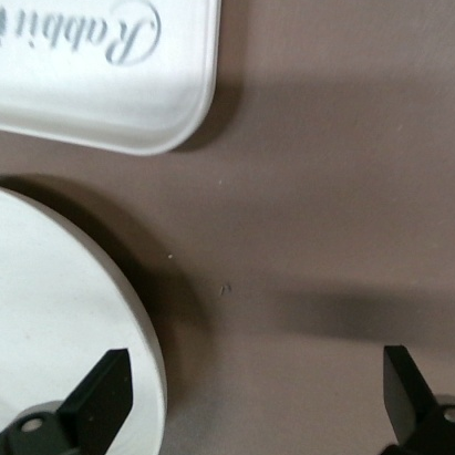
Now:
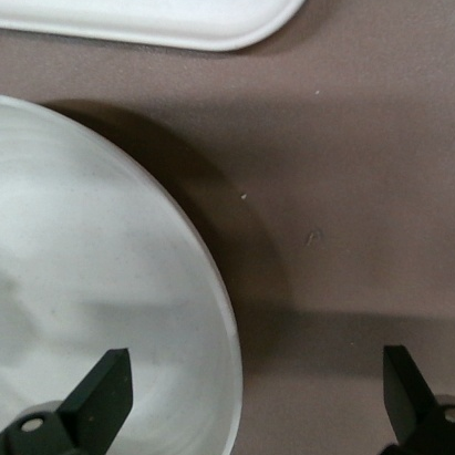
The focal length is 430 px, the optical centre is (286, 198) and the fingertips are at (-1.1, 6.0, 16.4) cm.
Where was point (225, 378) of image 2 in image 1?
[153, 398]
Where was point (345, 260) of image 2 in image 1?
[249, 307]
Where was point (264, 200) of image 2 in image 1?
[186, 260]
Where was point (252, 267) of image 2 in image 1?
[179, 309]
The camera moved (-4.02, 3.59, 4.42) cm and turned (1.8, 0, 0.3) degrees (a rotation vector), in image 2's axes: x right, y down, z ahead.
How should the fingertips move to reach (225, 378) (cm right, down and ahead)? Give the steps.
Same point in image 1: (153, 398)
Lens distortion: small
With the camera's turn undone = (153, 398) rotated by (-1.8, 0, -0.3) degrees = (152, 415)
Disparity in x = 152 − 225 = -73 px
Pixels from centre = 152 − 286 = -134 px
Depth = (focal length × move right − pixels from centre × move ahead) ÷ disparity = (430 × (-4.02) − (-134) × 4.42) ÷ (-73) = (-1728.6 − (-592.28)) ÷ (-73) = -1136.32 ÷ (-73) = 15.6 cm
Right of the camera = (x − centre x) × depth ÷ focal length = (225 − 286) × 15.6 ÷ 430 = -2.2 cm
Down from the camera = (y − centre y) × depth ÷ focal length = (378 − 198) × 15.6 ÷ 430 = 6.5 cm
From the fingertips = (right, down, depth) − fingertips = (-2.2, 6.5, 15.6) − (-1.1, 6.0, 16.4) = (-1.1, 0.5, -0.8) cm
If I closed now, would that point be between the fingertips? yes
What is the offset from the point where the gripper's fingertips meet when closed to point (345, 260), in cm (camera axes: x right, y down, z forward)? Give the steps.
Same point in image 1: (249, 307)
Lens distortion: small
With the camera's turn undone = (249, 307) rotated by (-1.8, 0, -0.3) degrees = (249, 322)
Disparity in x = 249 − 345 = -96 px
Pixels from centre = 249 − 286 = -37 px
Depth = (focal length × move right − pixels from centre × move ahead) ÷ disparity = (430 × (-4.02) − (-37) × 4.42) ÷ (-96) = (-1728.6 − (-163.54)) ÷ (-96) = -1565.06 ÷ (-96) = 16.3 cm
Right of the camera = (x − centre x) × depth ÷ focal length = (345 − 286) × 16.3 ÷ 430 = 2.2 cm
Down from the camera = (y − centre y) × depth ÷ focal length = (260 − 198) × 16.3 ÷ 430 = 2.4 cm
From the fingertips = (right, down, depth) − fingertips = (2.2, 2.4, 16.3) − (-1.1, 6.0, 16.4) = (3.3, -3.6, -0.1) cm
If I closed now, would that point be between the fingertips? no
